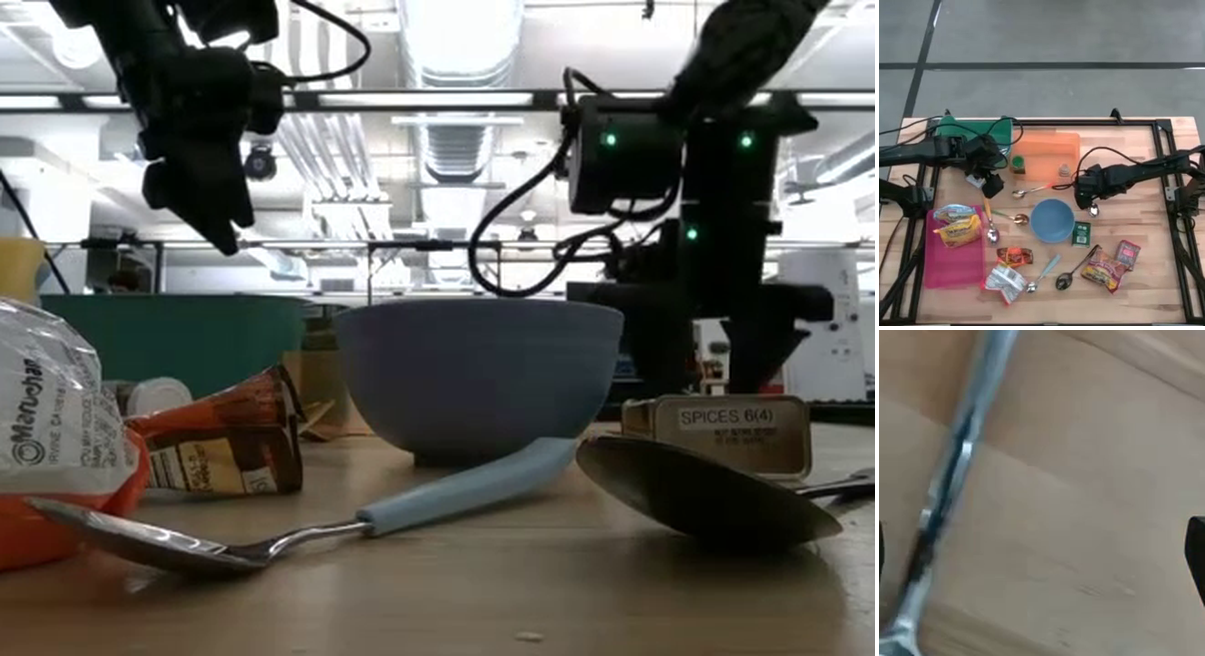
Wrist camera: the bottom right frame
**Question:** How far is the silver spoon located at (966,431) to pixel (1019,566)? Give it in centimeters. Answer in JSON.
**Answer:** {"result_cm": 4}

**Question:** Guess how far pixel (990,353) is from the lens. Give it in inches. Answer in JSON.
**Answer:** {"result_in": 5}

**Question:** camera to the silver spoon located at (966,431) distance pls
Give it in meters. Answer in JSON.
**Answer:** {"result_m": 0.12}

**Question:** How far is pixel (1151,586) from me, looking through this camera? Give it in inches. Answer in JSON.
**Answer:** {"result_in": 5}

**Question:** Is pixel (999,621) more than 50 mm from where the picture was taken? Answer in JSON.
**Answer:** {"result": true}

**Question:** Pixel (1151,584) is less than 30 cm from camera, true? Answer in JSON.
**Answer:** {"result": true}

